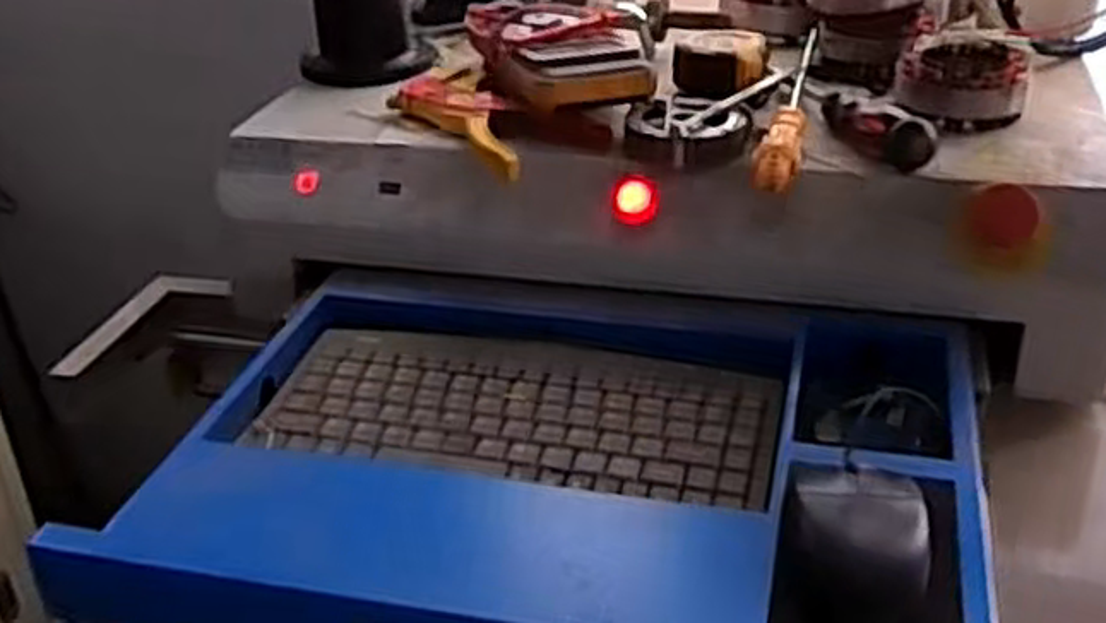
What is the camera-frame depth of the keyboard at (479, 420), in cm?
69.0
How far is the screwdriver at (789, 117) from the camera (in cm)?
80.9
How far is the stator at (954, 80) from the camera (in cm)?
80.6
